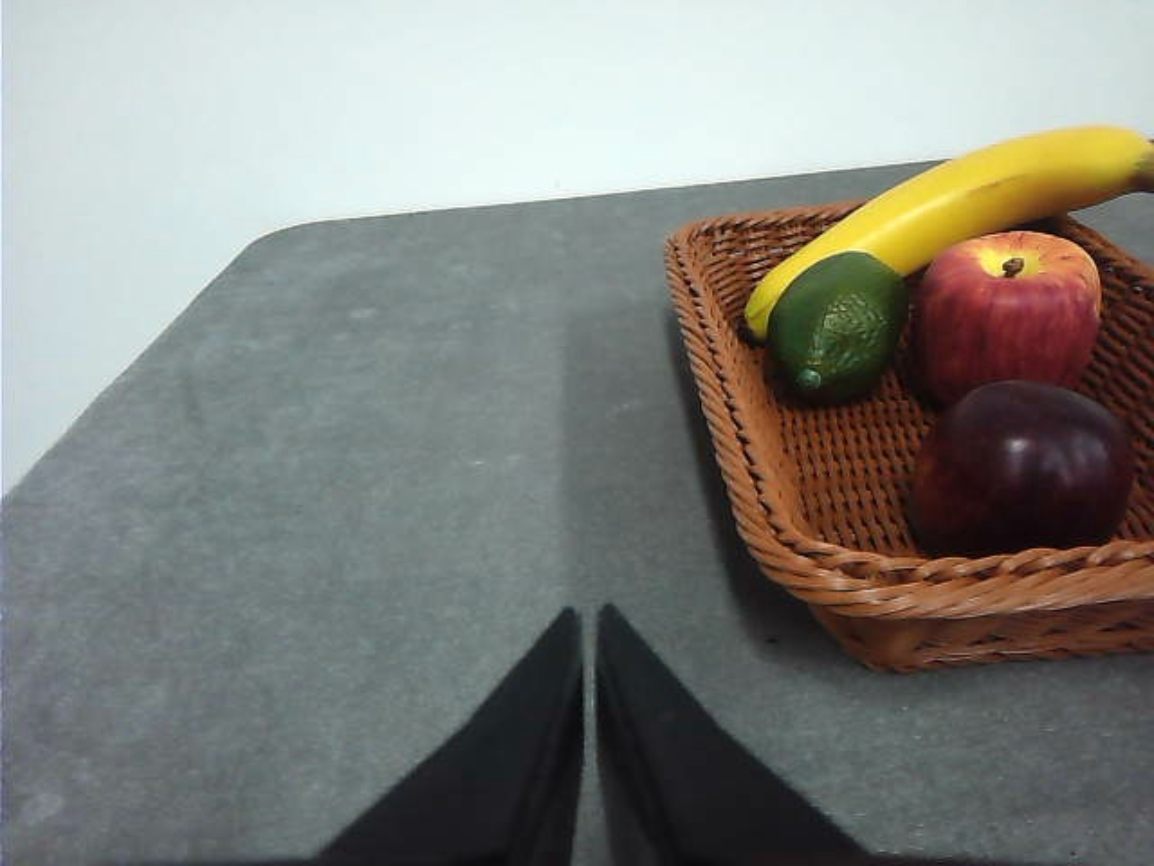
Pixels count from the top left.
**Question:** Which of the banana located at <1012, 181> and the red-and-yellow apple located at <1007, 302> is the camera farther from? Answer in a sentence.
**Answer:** Checking the banana located at <1012, 181> against the red-and-yellow apple located at <1007, 302>, the farther from the camera turns out to be the banana.

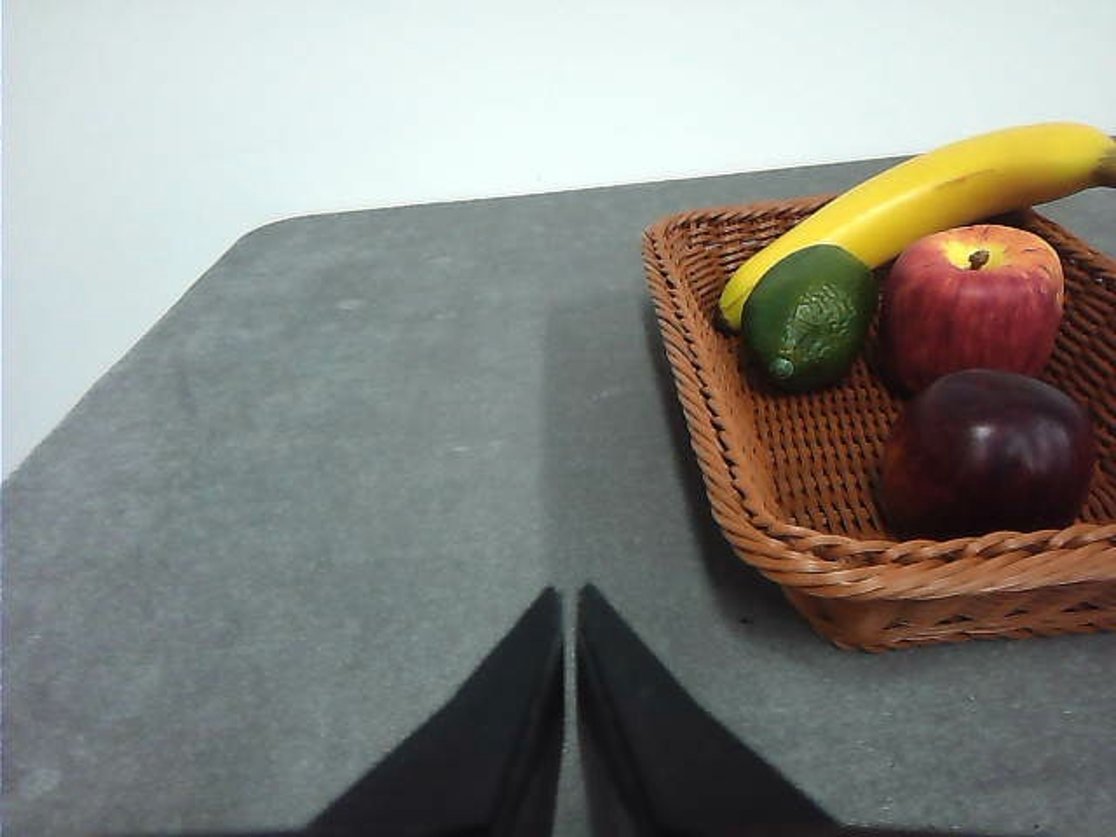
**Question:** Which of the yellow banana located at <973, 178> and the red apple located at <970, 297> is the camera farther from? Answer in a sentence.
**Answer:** Checking the yellow banana located at <973, 178> against the red apple located at <970, 297>, the farther from the camera turns out to be the yellow banana.

